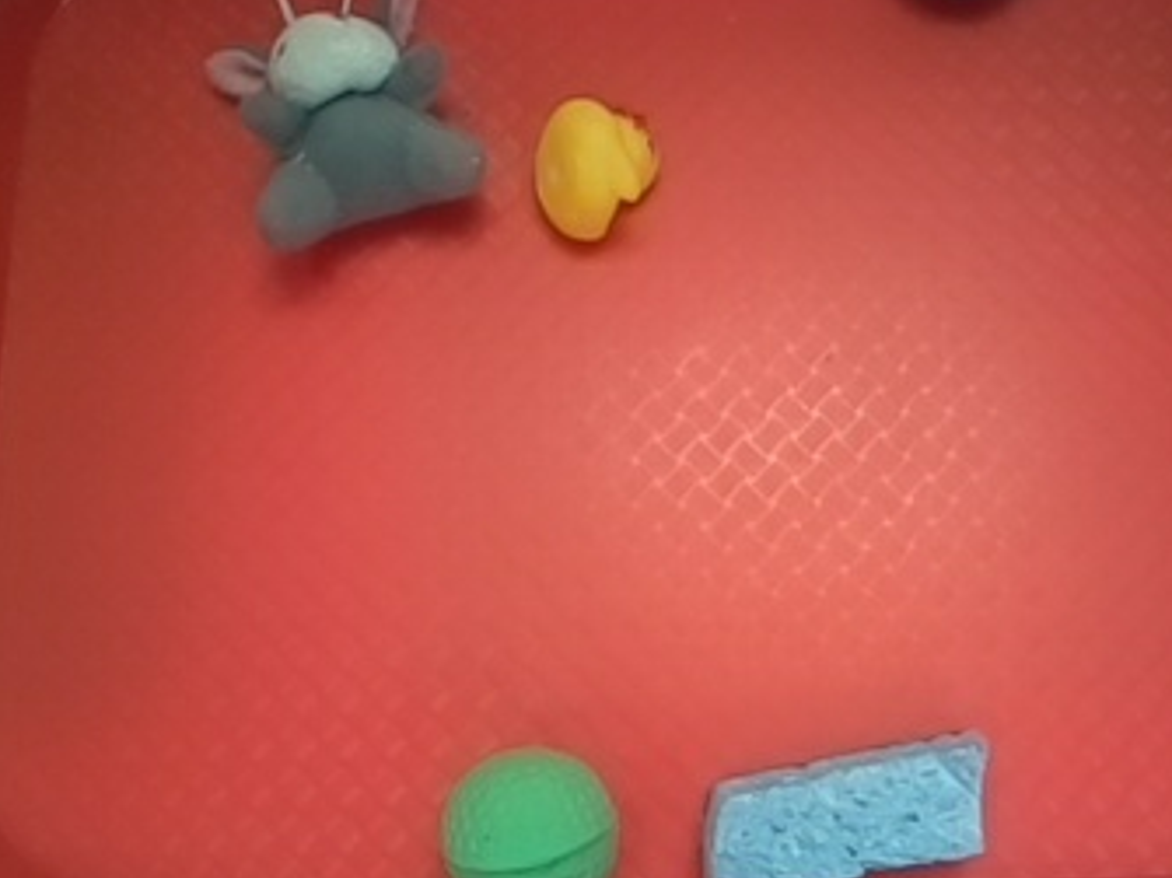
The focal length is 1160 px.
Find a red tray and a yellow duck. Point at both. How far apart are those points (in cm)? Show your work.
Red tray: at (708, 512), depth ~ 30.1 cm
Yellow duck: at (592, 166), depth ~ 28.8 cm
Gap in the image plane ~ 9.1 cm
Depth gap = 30.1 - 28.8 = 1.3 cm
Distance = sqrt(gap in the image plane**2 + depth gap**2) = sqrt(9.1**2 + 1.3**2) = 9.2 cm
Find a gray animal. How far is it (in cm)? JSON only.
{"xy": [355, 131], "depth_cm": 27.4}
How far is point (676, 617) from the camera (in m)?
0.298
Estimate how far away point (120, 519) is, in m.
0.299
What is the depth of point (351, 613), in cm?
29.7
